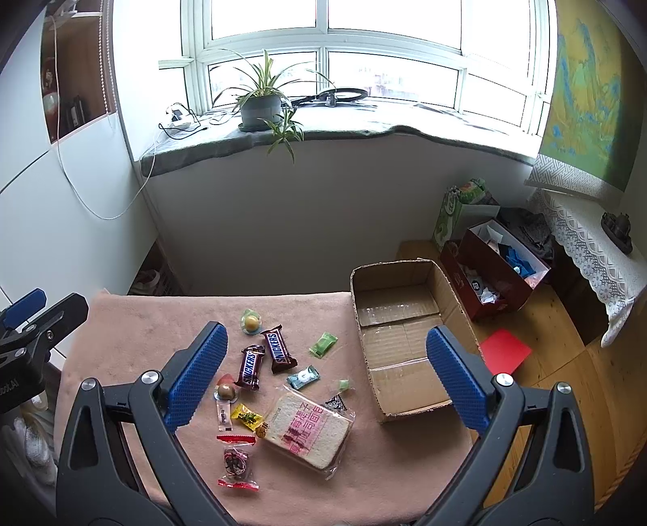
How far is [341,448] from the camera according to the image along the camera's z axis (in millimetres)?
260

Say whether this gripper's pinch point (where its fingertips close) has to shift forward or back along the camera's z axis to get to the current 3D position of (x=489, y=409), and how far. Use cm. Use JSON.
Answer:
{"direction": "back", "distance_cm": 7.3}

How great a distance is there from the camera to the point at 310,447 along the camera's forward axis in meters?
0.247

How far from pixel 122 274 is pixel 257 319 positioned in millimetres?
574

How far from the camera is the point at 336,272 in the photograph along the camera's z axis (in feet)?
3.546

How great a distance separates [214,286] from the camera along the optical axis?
1.081 m

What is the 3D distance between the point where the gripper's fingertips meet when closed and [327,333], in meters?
0.302

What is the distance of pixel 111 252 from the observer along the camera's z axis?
1.819 ft

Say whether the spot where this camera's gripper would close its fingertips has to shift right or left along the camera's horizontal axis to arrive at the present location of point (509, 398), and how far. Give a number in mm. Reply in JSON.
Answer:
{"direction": "right", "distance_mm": 59}

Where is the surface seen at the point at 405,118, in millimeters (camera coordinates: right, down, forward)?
(327, -557, 868)

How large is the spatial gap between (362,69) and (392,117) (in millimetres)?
611

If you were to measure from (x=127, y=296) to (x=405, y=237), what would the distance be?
97.8 centimetres

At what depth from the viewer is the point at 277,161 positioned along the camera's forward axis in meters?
0.722

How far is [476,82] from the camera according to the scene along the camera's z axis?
1142 millimetres

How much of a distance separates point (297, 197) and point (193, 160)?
1.228 feet

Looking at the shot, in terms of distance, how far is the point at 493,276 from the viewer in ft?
2.229

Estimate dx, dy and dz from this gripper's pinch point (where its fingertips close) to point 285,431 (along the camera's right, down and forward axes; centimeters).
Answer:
(-5.2, 19.1, 13.2)

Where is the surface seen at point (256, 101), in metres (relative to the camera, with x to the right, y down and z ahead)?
(-0.208, -0.465, 0.627)

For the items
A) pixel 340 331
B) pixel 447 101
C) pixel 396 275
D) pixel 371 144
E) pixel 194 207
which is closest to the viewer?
pixel 340 331

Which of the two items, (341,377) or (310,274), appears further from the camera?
(310,274)

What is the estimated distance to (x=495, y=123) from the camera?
1218 mm

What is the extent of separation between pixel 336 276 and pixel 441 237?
48.0cm

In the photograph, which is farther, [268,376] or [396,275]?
[396,275]

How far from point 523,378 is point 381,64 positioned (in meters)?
1.657

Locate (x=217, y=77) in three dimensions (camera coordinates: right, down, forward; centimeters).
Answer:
(-63.7, -105.6, 109.2)

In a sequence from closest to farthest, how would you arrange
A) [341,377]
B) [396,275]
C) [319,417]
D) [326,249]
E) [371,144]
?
[319,417] → [341,377] → [396,275] → [371,144] → [326,249]

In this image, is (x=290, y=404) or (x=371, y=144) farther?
(x=371, y=144)
